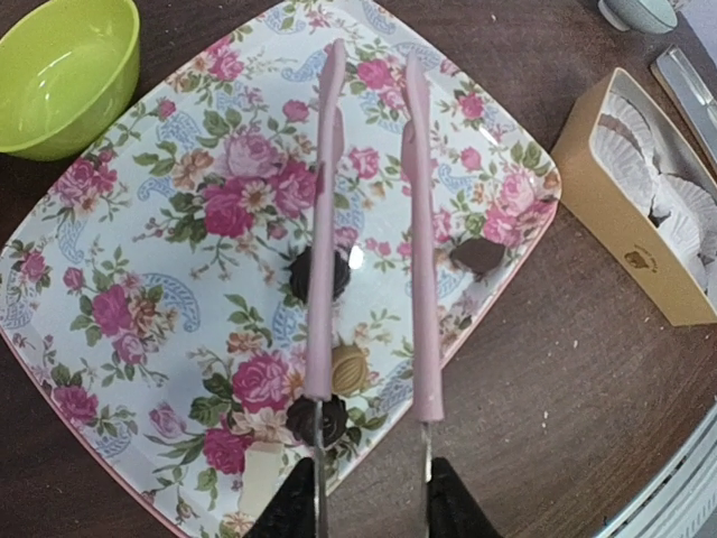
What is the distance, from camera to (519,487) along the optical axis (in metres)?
0.200

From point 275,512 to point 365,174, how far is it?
0.171m

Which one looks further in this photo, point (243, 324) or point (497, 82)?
point (497, 82)

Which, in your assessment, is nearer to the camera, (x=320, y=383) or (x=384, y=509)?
(x=320, y=383)

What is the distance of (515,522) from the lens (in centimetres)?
19.6

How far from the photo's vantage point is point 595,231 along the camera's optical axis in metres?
0.233

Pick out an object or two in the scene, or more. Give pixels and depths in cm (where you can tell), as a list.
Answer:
- flowered tray (136, 214): 17.2 cm
- green bowl (62, 67)

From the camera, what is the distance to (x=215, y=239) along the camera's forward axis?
0.587 feet

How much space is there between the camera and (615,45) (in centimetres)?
29.3

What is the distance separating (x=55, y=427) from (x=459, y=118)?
1.001 feet

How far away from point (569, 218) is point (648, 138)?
0.123 m

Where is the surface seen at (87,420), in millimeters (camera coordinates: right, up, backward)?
(-139, -70, -144)

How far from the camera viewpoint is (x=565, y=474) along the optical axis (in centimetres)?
20.8

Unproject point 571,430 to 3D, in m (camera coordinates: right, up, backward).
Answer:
(0.136, -0.101, -0.213)

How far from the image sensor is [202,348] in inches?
6.73

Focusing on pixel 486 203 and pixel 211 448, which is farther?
pixel 486 203

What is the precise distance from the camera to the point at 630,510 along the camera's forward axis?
21.6 centimetres

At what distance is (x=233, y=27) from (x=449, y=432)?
289 millimetres
